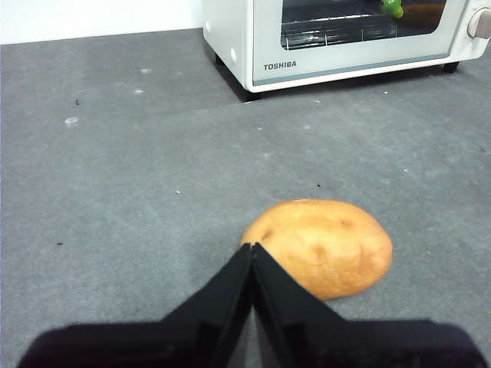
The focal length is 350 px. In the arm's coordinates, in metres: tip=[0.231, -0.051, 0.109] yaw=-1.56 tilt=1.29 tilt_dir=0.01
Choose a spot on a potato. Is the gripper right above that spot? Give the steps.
Potato: at (322, 247)
Going straight down, the gripper lands: below the image
Offset right in the image ≈ 0.040 m
Offset up in the image ≈ 0.053 m
Image right, in the arm's axes = (cos(yaw), sin(yaw)) = (cos(-1.56), sin(-1.56)) = (0.011, -1.000)
Image up, in the arm's axes = (-sin(yaw), cos(yaw)) = (1.000, 0.011)
Move = offset right × image right + offset up × image up = 0.040 × (0.011, -1.000) + 0.053 × (1.000, 0.011) = (0.053, -0.039) m
New position = tip + move = (0.231, -0.051) + (0.053, -0.039) = (0.284, -0.090) m
Length of the move = √(0.053² + (-0.039)²) = 0.066 m
Lined up (within 0.02 m)? 0.066 ≥ 0.02, so no
